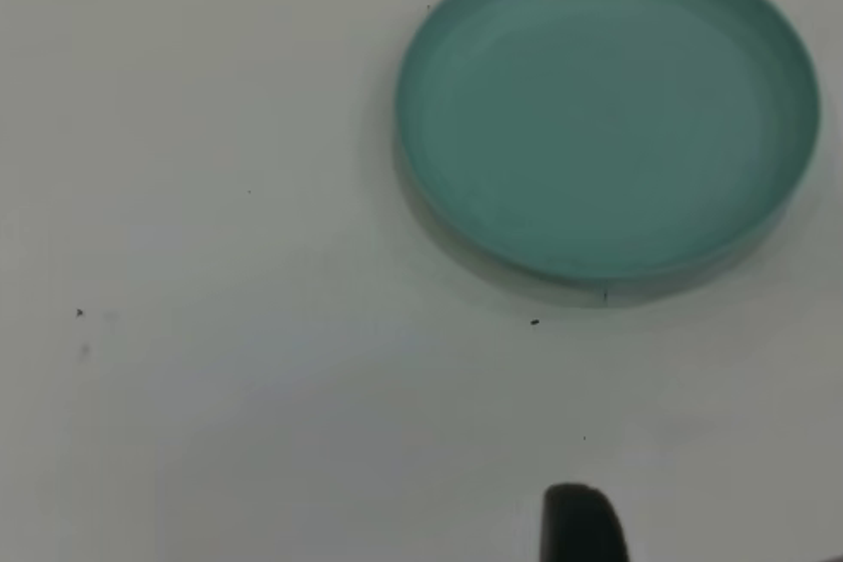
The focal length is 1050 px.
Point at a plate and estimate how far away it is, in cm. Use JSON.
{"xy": [606, 110], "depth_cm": 52.2}
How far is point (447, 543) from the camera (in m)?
0.435
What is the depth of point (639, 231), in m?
0.489
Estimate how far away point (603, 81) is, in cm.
53.2
